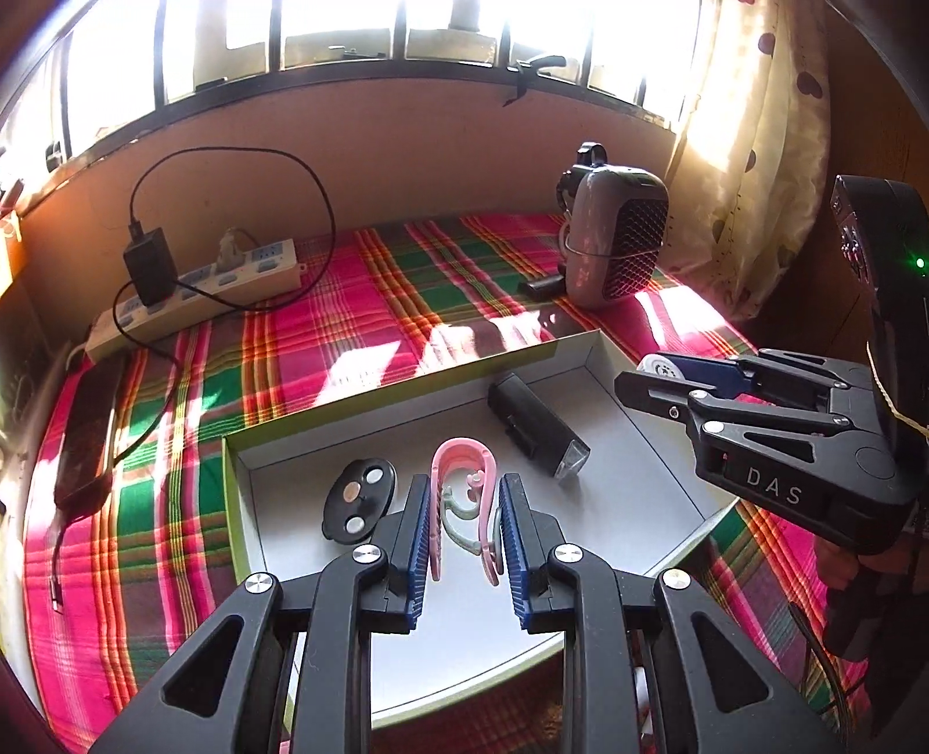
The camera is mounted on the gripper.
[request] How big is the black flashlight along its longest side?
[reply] 0.067m
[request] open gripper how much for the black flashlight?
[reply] 0.027m
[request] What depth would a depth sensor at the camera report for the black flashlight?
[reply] 0.183m
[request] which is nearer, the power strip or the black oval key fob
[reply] the black oval key fob
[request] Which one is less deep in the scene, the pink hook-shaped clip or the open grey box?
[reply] the pink hook-shaped clip
